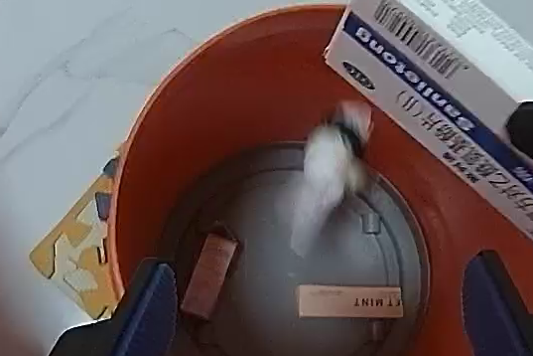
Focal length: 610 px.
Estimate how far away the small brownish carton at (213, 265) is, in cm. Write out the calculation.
Real span ≈ 7.8 cm
Edges: (192, 316), (228, 230)
Apparent span = √((228 - 192)² + (316 - 230)²) = 93 px
Depth = focal length · real span / apparent span = 610 · 7.8 / 93 = 51.2 cm
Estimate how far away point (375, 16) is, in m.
0.174
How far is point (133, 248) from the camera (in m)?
0.302
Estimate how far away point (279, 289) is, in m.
0.501
